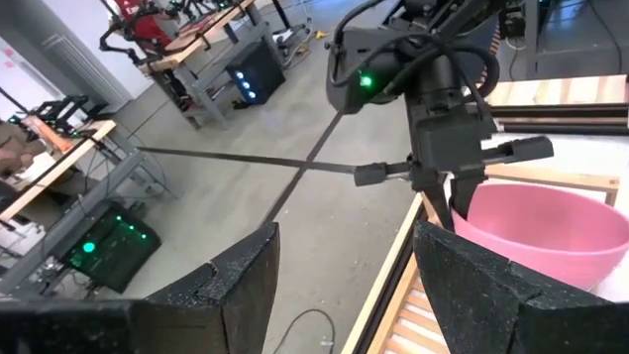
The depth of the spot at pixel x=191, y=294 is 60 mm.
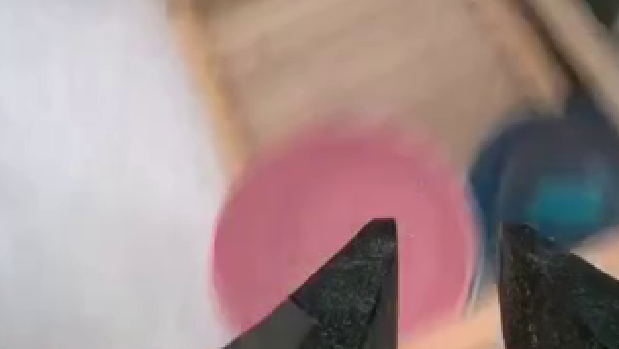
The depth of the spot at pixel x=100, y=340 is 519 mm.
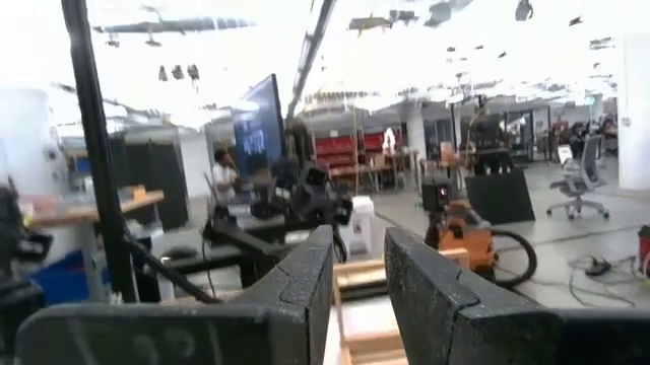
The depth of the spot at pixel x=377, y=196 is 5739 mm.
